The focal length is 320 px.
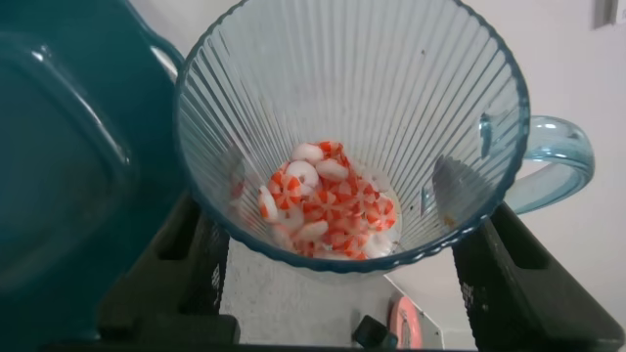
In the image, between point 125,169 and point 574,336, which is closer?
point 574,336

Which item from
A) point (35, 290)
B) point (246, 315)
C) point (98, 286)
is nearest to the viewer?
point (35, 290)

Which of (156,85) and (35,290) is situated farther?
(156,85)

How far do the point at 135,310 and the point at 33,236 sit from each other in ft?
0.68

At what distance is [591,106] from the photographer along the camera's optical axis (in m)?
0.36

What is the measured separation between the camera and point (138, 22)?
8.96 inches

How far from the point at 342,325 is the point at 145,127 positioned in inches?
17.87

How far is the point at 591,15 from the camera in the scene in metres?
0.29

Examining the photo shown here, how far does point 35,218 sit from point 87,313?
7.5cm

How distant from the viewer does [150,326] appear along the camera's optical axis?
0.204ft

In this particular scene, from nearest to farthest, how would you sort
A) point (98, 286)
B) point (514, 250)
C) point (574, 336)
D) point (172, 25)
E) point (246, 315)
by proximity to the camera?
point (574, 336), point (514, 250), point (98, 286), point (172, 25), point (246, 315)

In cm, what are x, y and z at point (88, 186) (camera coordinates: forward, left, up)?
(24.4, 17.3, -0.5)

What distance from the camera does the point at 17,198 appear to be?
206 mm

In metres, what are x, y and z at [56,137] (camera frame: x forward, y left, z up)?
(0.233, 0.189, 0.031)

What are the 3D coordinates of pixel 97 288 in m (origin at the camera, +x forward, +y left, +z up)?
(0.234, 0.159, -0.081)

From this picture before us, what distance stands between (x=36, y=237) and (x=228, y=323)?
0.728 feet

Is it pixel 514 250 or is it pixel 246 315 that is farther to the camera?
pixel 246 315

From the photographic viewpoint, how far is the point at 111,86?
0.826ft

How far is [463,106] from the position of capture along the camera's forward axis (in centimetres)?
10.9

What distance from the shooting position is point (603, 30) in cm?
30.1

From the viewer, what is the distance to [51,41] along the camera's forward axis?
230mm

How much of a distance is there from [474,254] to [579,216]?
59.5cm

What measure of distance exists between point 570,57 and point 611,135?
0.15m
